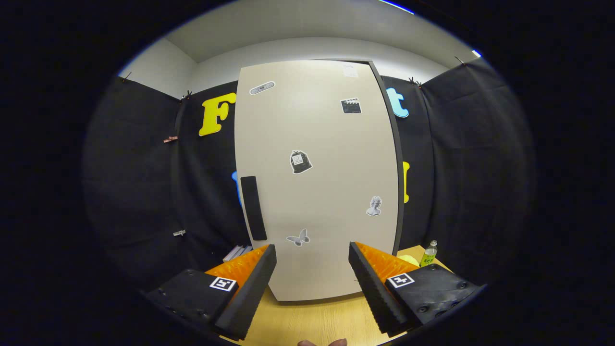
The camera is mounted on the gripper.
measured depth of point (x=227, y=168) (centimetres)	80
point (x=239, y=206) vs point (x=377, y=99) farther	point (x=239, y=206)
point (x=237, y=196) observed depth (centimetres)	80
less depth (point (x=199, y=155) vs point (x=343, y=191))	point (x=343, y=191)
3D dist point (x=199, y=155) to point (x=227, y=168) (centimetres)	23
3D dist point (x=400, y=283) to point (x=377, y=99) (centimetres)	42
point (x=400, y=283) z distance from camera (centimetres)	6
